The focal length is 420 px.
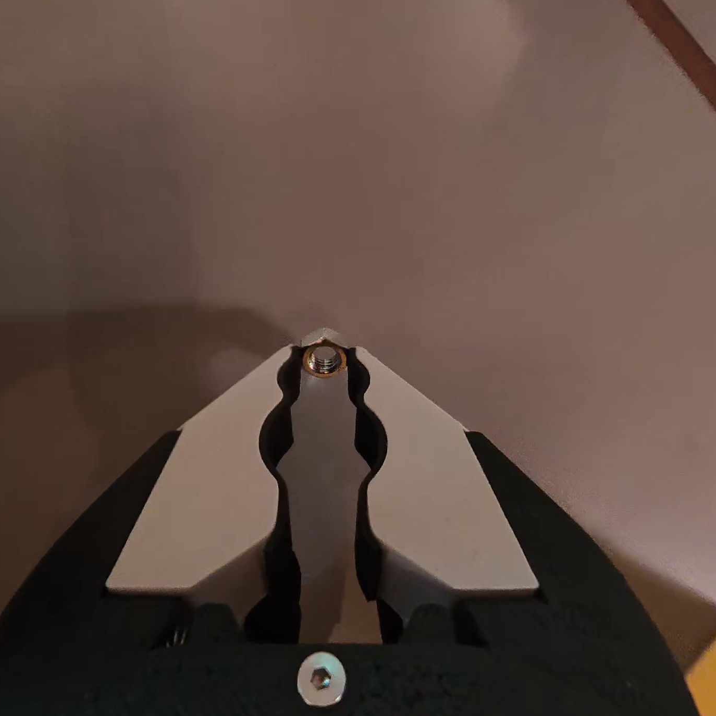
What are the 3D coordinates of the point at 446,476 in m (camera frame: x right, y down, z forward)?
(0.017, 0.024, 0.084)

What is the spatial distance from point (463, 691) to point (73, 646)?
0.051 m

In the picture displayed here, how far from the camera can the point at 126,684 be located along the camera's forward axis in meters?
0.045

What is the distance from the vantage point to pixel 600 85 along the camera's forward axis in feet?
0.766

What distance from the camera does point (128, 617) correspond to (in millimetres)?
55

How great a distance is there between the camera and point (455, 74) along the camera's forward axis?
212 millimetres

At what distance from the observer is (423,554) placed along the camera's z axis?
0.221 feet

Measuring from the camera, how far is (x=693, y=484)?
205mm

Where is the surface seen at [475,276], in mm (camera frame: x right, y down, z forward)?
(51, -35, 196)

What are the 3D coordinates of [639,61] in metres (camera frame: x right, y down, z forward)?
(0.144, -0.152, 0.243)

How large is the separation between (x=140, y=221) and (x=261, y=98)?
0.246 ft

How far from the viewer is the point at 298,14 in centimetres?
19.6

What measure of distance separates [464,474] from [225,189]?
14.9cm

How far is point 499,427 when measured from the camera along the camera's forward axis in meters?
0.186

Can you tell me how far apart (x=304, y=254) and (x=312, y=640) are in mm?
152

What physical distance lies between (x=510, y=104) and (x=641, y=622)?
0.738 feet

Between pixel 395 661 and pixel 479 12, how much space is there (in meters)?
0.272

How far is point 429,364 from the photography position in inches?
7.20
